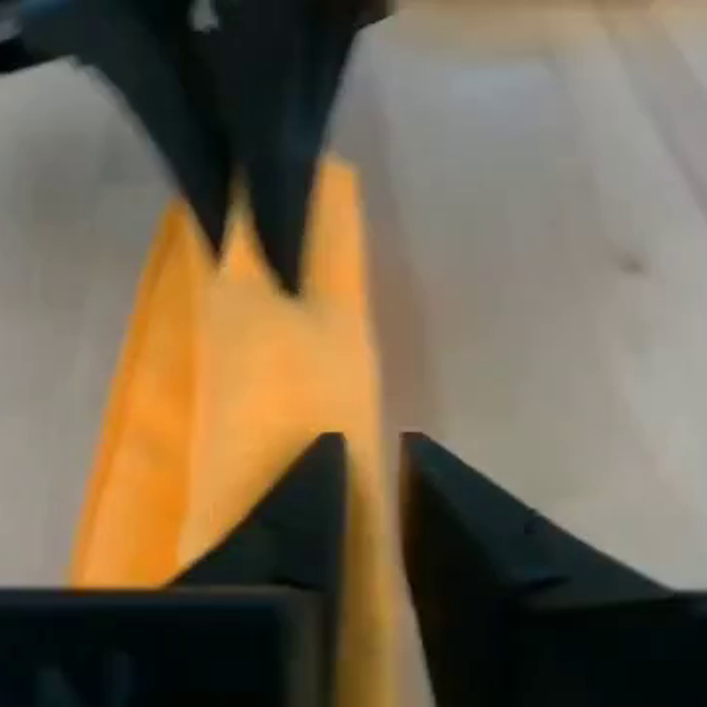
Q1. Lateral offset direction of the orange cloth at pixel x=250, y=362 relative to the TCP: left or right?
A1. Left

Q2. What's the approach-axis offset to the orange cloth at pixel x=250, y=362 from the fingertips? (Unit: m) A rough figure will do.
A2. About 0.05 metres

